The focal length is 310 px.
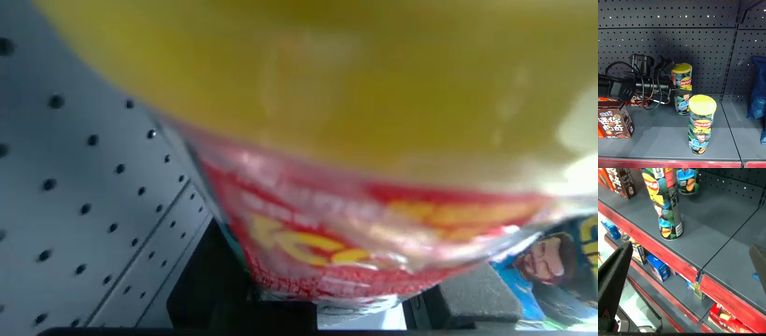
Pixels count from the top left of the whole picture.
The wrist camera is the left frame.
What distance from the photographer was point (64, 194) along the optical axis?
131 mm

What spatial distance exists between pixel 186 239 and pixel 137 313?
0.06 m

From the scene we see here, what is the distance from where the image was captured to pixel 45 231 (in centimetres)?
12.8

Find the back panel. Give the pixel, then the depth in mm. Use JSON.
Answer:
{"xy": [73, 187], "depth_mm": 135}

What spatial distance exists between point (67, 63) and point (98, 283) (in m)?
0.12

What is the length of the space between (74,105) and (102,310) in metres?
0.12

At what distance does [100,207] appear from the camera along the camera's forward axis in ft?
0.50

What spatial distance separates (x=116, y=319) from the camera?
7.59 inches

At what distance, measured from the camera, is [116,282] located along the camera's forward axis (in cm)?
18.2

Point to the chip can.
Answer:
[355,234]

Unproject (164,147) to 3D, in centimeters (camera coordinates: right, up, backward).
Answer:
(-7.8, 1.2, -18.0)

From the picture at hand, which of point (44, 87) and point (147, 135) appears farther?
point (147, 135)

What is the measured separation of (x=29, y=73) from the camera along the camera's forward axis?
0.345ft

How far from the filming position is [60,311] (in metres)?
0.15

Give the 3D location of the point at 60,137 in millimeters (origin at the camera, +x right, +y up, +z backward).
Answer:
(-94, 12, -122)

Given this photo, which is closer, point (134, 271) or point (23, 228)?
point (23, 228)

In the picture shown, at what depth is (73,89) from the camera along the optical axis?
0.398 feet

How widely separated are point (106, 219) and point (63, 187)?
0.03 m
